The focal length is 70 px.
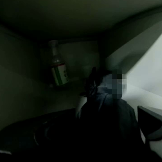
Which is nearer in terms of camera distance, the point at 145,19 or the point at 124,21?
the point at 145,19

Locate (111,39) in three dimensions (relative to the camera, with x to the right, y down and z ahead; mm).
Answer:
(108, -161, 209)

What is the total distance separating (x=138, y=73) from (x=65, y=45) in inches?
12.42

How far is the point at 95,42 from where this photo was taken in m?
0.316

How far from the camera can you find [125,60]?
0.595ft

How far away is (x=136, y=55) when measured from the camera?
5.22 inches

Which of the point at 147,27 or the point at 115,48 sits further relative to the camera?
the point at 115,48

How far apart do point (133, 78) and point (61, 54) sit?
0.309 metres

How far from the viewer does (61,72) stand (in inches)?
10.91

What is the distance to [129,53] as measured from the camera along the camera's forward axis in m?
0.156

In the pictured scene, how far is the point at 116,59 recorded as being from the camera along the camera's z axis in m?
0.226

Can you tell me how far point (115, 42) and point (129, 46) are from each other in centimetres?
6.9

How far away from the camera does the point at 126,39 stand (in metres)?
0.146

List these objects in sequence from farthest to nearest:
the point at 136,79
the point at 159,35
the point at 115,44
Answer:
the point at 115,44 > the point at 136,79 > the point at 159,35

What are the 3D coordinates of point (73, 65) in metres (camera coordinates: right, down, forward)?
(-0.036, -0.073, 0.333)

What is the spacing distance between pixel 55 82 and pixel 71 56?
5.29 inches

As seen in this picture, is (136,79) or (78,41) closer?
(136,79)

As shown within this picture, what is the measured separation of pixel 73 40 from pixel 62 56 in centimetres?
9.0

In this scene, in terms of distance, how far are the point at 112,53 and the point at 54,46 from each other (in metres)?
0.232

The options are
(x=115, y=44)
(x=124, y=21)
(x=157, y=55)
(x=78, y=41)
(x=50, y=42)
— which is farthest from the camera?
(x=78, y=41)

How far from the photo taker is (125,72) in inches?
8.05

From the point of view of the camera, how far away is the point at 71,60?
12.76 inches

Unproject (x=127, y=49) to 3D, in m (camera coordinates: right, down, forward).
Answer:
(0.135, -0.097, 0.158)
